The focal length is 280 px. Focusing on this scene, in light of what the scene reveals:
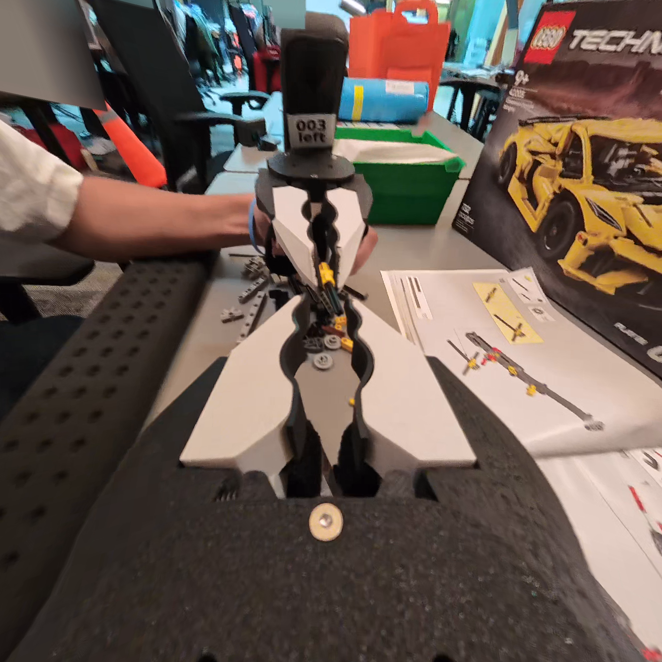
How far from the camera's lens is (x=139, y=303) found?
303 mm

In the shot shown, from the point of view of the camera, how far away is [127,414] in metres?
0.22

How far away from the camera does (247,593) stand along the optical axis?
4.2 cm

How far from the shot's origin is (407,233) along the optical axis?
48.0 centimetres

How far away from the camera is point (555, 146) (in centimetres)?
32.7

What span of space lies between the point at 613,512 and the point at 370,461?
24.8 cm

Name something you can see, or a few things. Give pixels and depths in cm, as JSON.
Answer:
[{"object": "yellow connector", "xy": [325, 274], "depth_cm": 16.7}]

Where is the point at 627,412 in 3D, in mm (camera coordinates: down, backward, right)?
(67, -227, 242)

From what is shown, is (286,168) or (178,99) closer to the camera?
(286,168)

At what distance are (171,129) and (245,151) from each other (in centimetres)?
50.3

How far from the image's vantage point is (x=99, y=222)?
12.56 inches

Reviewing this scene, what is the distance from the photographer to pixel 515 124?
1.189ft

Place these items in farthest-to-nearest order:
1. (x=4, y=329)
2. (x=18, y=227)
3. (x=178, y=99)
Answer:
1. (x=178, y=99)
2. (x=4, y=329)
3. (x=18, y=227)

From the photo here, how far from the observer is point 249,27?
2.44m

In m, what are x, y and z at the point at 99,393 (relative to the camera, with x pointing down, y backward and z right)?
(0.051, -0.226, -0.188)

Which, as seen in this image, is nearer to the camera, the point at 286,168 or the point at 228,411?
the point at 228,411

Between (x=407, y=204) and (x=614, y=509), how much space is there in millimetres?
441

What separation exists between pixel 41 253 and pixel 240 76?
642.6 cm
